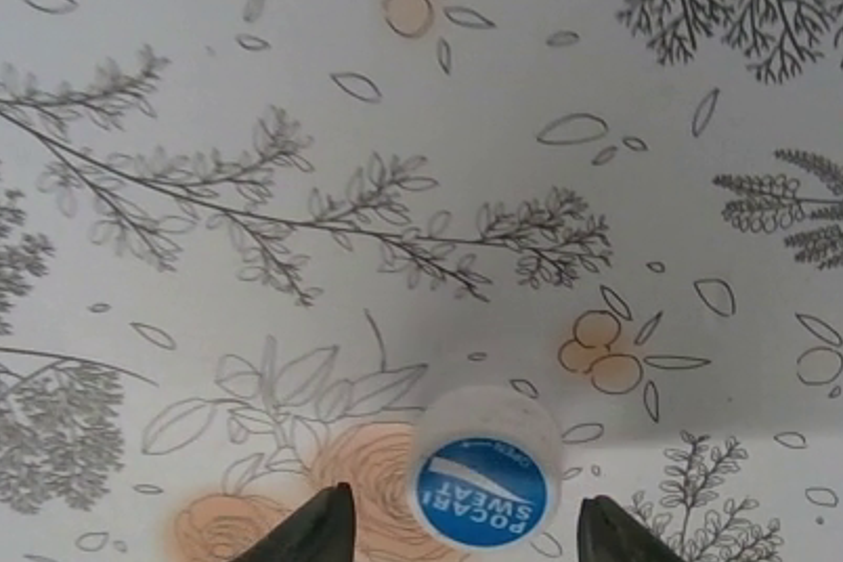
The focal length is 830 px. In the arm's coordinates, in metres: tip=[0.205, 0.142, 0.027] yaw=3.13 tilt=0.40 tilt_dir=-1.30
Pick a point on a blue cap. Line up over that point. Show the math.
Blue cap: pixel (489, 477)
Going straight down, the gripper lands at: (467, 496)
Gap right in the image ≈ 0.005 m
Gap up in the image ≈ 0.004 m
Image right, in the arm's axes = (cos(yaw), sin(yaw)) = (cos(3.13), sin(3.13)) = (-1.000, 0.012)
Image up, in the arm's axes = (-sin(yaw), cos(yaw)) = (-0.012, -1.000)
Move = gap right × image right + gap up × image up = 0.005 × (-1.000, 0.012) + 0.004 × (-0.012, -1.000) = (-0.005, -0.004) m
Target = tip + move = (0.205, 0.142) + (-0.005, -0.004) = (0.200, 0.138) m
Length of the move = √((-0.005)² + (-0.004)²) = 0.006 m
Lined up to begin with (within 0.02 m)? 0.006 < 0.02, so yes
